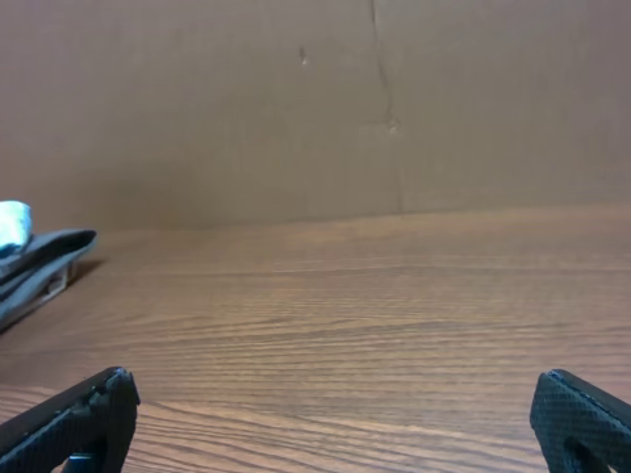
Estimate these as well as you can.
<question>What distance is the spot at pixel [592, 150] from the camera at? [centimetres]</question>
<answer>51.8 cm.</answer>
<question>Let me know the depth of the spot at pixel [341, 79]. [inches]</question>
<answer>22.2 in.</answer>
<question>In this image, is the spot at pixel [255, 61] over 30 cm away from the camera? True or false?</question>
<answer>True.</answer>
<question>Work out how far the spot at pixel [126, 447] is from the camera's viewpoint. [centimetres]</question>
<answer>9.5 cm.</answer>
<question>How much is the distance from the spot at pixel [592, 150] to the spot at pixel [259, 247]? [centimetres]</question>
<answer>46.1 cm.</answer>
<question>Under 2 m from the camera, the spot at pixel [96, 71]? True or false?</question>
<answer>True.</answer>
